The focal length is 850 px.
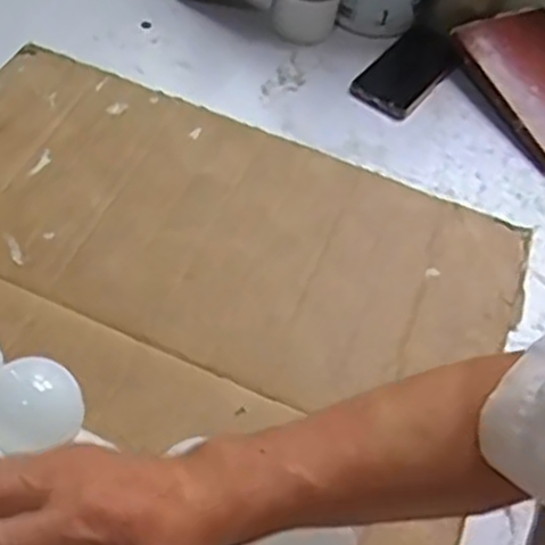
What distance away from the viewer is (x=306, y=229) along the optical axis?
0.852 m

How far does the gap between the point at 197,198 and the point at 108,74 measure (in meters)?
0.220

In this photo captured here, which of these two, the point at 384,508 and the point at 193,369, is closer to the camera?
the point at 384,508

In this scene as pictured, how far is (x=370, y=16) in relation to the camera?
1.055 meters

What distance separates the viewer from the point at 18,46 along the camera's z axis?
0.974 metres

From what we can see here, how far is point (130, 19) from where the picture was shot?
1022mm

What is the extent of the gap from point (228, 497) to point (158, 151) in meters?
0.549

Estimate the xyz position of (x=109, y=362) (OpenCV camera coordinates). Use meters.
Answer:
(-0.146, 0.081, 0.747)

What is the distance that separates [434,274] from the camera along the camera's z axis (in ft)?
2.817

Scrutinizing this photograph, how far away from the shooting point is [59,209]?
32.56 inches

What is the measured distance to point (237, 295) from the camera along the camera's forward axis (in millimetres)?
796

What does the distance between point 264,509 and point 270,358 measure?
0.361 m

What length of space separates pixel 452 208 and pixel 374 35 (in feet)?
0.924

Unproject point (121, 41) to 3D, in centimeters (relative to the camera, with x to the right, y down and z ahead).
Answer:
(-18.2, -27.8, 100.2)

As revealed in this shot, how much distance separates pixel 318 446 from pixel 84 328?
38.7cm

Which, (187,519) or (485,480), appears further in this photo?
(485,480)

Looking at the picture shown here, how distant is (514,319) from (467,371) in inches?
16.86

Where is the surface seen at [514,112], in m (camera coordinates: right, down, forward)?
(0.275, -0.184, 1.003)

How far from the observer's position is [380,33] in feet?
3.520

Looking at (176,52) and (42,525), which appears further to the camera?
(176,52)

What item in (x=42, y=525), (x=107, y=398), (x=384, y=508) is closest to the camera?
(x=42, y=525)

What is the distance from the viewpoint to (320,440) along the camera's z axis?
42.9cm

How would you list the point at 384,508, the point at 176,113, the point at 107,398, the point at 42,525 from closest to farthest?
the point at 42,525, the point at 384,508, the point at 107,398, the point at 176,113
